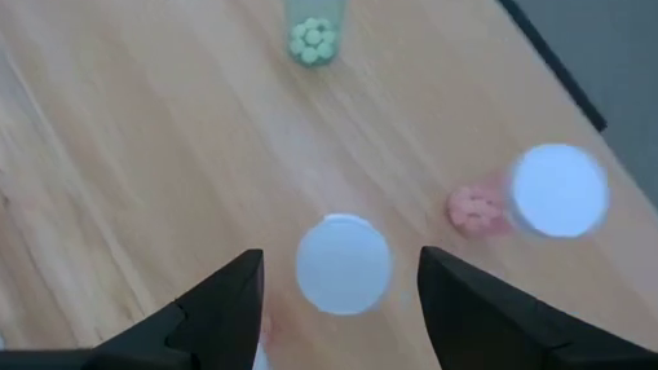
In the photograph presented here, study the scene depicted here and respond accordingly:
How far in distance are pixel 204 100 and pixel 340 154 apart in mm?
63

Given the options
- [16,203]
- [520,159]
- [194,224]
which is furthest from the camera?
[16,203]

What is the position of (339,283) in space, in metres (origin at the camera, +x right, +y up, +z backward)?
(0.003, -0.026, -0.111)

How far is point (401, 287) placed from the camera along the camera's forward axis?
173 mm

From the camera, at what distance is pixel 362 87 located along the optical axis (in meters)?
0.184

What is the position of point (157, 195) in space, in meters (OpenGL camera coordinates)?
(-0.072, -0.005, -0.171)

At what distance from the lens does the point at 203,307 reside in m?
0.070

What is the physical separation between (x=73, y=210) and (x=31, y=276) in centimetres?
5.8

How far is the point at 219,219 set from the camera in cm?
17.1

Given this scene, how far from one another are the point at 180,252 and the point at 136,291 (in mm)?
170

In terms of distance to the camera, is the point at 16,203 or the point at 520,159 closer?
the point at 520,159

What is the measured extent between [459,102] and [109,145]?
152mm

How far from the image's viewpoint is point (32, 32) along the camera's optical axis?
17.8cm

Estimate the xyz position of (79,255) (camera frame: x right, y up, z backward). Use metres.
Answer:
(-0.192, -0.054, -0.307)

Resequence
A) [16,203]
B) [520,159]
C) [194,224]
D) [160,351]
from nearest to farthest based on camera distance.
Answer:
[160,351]
[520,159]
[194,224]
[16,203]

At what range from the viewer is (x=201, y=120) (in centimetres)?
17.7

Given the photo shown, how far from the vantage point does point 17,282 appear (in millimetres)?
301

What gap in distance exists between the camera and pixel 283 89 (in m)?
0.181

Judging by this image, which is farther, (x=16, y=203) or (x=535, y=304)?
(x=16, y=203)

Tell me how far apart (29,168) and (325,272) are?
0.313 m

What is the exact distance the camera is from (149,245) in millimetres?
168

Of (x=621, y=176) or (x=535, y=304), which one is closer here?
(x=535, y=304)

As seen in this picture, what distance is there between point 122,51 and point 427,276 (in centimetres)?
16.1
